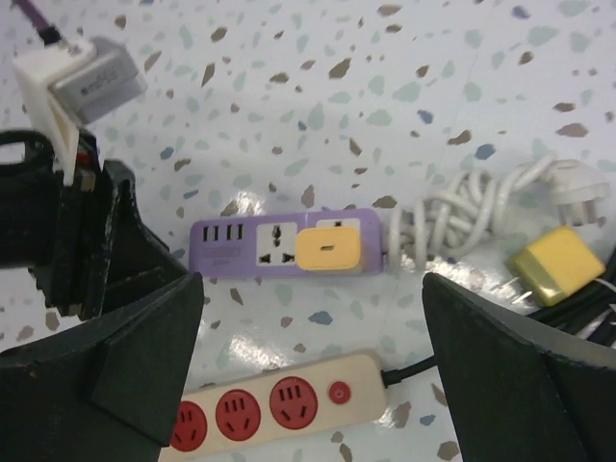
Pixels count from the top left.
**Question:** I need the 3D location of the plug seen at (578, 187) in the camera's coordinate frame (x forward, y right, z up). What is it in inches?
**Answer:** (9.4, 6.6, 1.2)

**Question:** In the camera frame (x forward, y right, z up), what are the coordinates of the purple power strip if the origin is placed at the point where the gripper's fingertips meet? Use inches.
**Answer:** (6.2, -2.3, 0.4)

